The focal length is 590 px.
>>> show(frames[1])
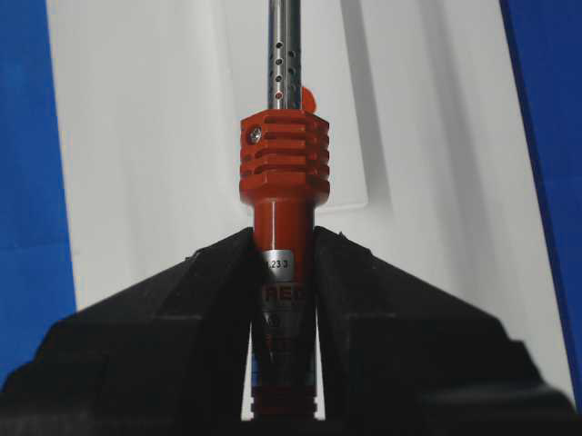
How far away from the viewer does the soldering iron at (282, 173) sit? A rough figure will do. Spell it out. six inches
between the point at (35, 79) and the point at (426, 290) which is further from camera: the point at (35, 79)
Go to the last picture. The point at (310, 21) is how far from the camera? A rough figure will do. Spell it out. eleven inches
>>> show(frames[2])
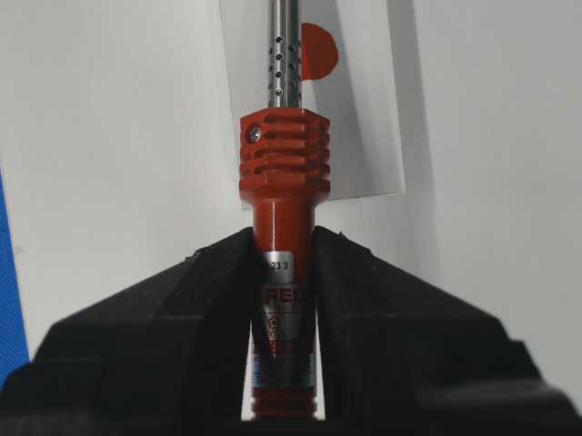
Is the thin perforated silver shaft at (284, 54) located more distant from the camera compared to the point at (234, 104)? nope
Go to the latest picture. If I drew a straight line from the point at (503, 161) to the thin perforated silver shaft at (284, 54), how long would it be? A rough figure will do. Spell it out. four inches
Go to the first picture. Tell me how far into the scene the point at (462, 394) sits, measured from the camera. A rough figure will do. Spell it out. three inches
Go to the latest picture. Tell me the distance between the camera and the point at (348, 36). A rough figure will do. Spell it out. eight inches
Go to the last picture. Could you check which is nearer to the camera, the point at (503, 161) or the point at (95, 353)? the point at (95, 353)
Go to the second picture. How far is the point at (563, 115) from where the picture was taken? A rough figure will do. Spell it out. nine inches
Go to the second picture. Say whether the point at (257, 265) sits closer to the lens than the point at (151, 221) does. yep
